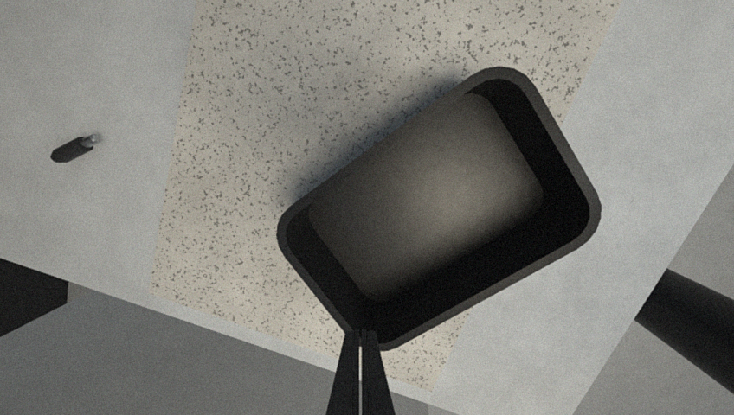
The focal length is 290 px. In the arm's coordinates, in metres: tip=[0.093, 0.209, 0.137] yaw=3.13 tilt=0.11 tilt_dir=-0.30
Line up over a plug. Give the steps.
Plug: pixel (74, 149)
Where the gripper would land: (379, 219)
Gap right in the image ≈ -0.283 m
Gap up in the image ≈ 0.064 m
Image right, in the arm's axes = (cos(yaw), sin(yaw)) = (cos(3.13), sin(3.13)) = (-1.000, 0.012)
Image up, in the arm's axes = (-sin(yaw), cos(yaw)) = (-0.012, -1.000)
Move = gap right × image right + gap up × image up = -0.283 × (-1.000, 0.012) + 0.064 × (-0.012, -1.000) = (0.282, -0.067) m
Target = tip + move = (0.093, 0.209) + (0.282, -0.067) = (0.375, 0.142) m
Distance to move = √(0.282² + (-0.067)²) = 0.290 m
Already lined up (within 0.02 m)? 0.290 ≥ 0.02, so no
